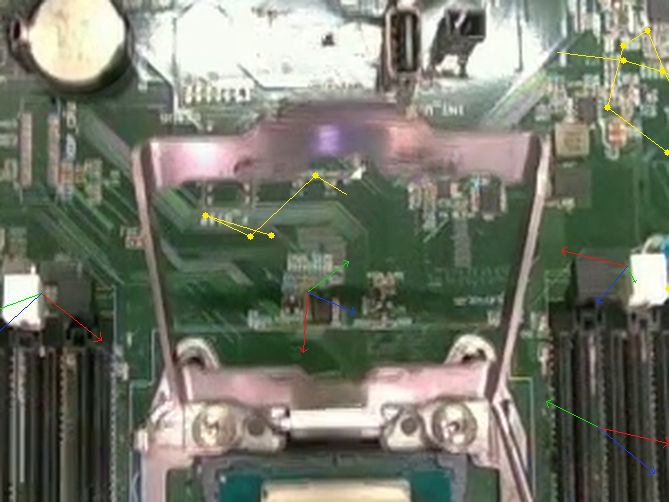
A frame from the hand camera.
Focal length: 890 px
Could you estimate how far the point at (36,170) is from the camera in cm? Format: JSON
{"value_cm": 17.8}
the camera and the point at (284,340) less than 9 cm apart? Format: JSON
{"value": false}
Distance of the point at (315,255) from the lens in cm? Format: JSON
{"value_cm": 17.9}
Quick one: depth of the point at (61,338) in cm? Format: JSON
{"value_cm": 17.0}
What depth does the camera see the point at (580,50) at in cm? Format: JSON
{"value_cm": 18.6}
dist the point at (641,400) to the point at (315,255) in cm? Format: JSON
{"value_cm": 7.0}
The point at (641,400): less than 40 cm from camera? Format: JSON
{"value": true}
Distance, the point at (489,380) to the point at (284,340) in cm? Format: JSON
{"value_cm": 4.1}
